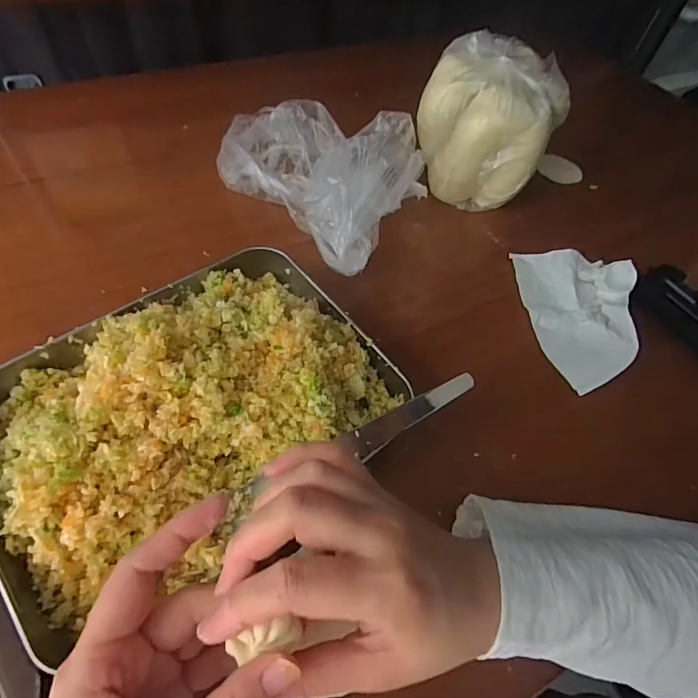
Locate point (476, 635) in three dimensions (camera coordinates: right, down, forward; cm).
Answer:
(5.8, 13.0, 20.6)

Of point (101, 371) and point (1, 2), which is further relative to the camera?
point (1, 2)

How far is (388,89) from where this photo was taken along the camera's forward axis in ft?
2.01

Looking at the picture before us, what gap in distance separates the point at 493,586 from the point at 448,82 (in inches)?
17.22

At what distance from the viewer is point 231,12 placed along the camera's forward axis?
670 mm

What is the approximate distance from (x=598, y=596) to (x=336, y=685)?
0.464ft

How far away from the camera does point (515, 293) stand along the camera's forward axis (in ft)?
1.42

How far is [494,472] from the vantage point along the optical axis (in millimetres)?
343

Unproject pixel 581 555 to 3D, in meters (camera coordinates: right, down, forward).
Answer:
(0.129, 0.114, 0.250)

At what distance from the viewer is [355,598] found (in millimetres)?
177

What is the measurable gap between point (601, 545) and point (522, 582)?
0.221 ft

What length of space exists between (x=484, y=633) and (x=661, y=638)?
10.7cm

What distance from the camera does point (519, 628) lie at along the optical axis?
21.9 cm

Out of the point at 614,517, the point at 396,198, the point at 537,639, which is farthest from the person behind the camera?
the point at 396,198

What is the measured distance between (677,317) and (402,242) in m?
0.28

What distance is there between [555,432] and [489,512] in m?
0.12

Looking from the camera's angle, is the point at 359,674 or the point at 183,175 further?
the point at 183,175

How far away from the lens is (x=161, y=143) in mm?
520

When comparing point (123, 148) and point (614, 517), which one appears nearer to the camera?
point (614, 517)

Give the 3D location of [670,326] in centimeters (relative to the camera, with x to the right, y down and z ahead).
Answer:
(30.8, -2.1, 43.3)

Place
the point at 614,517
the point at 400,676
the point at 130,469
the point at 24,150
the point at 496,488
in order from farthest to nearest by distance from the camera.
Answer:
1. the point at 24,150
2. the point at 496,488
3. the point at 614,517
4. the point at 130,469
5. the point at 400,676

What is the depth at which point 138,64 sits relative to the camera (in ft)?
2.19

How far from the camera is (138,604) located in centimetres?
18.9
